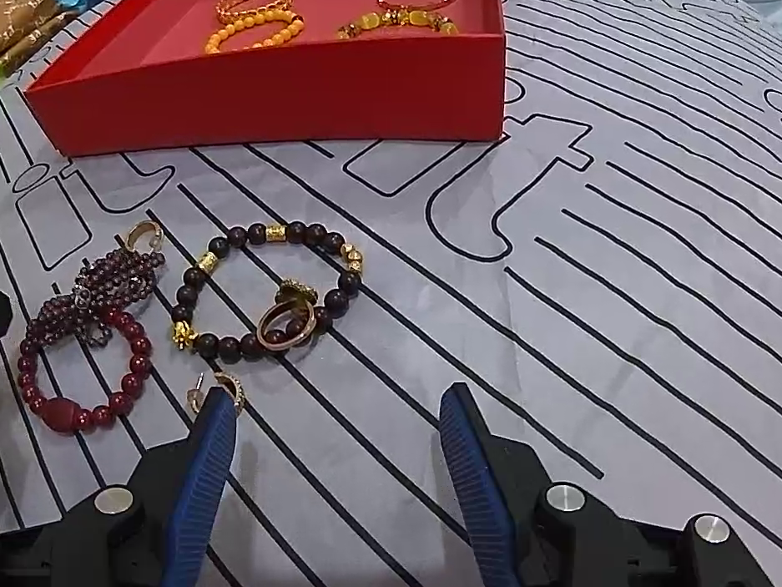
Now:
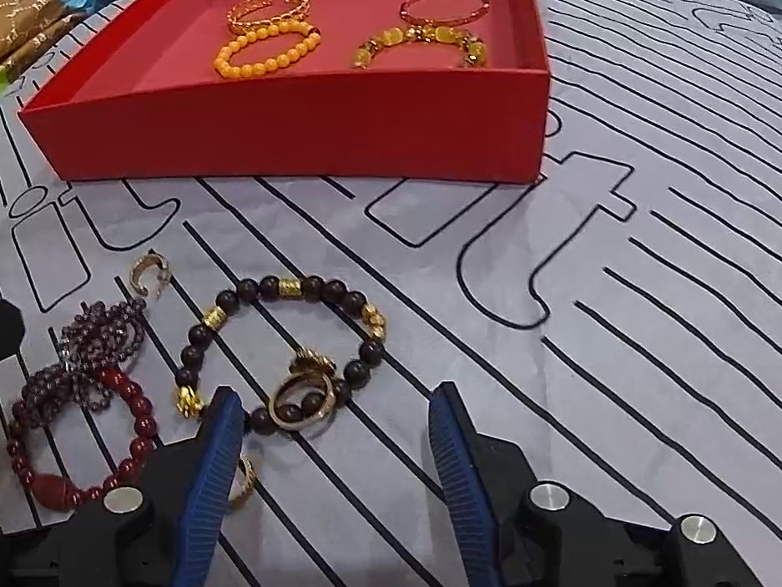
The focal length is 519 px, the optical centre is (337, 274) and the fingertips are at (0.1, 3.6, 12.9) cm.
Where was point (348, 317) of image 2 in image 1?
[328, 256]
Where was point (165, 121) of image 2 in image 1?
[161, 94]
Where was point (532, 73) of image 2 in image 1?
[486, 38]
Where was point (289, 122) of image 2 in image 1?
[273, 90]
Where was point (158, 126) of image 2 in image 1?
[154, 99]
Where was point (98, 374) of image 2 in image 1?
[100, 313]
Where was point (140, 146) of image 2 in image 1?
[137, 121]
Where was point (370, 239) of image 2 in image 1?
[348, 191]
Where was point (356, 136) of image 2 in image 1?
[335, 104]
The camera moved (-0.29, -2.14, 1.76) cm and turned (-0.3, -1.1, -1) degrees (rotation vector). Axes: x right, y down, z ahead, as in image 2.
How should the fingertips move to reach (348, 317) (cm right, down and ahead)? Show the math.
Same point in image 1: (328, 256)
Lens distortion: small
Corrected for the turn = (328, 256) rotated by (0.3, 1.1, 1) degrees = (338, 253)
Parallax in y = 253 - 317 = -64 px
Pixels from centre = 253 - 274 = -21 px
Depth = (focal length × move down - pixels from centre × move ahead) / parallax = (519 × (-2.14) - (-21) × 1.76) / (-64) = (-1110.66 - (-36.96)) / (-64) = -1073.7 / (-64) = 16.8 cm
Right of the camera = (x - centre x) × depth / focal length = (348 - 337) × 16.8 / 519 = 0.4 cm
Down from the camera = (y - centre y) × depth / focal length = (317 - 274) × 16.8 / 519 = 1.4 cm
Offset = (right, down, depth) - fingertips = (0.4, 1.4, 16.8) - (0.1, 3.6, 12.9) = (0.3, -2.2, 3.9) cm
Is that point where the fingertips would close? no
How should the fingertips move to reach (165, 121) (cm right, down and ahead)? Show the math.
Same point in image 1: (161, 94)
Lens distortion: too large to triangulate
Depth ≈ 20.0 cm
Right of the camera ≈ -7.1 cm
Down from the camera ≈ -6.3 cm
Offset = (right, down, depth) - fingertips = (-7.1, -6.3, 20.0) - (0.1, 3.6, 12.9) = (-7.2, -9.9, 7.1) cm
Is that point where the fingertips would close? no
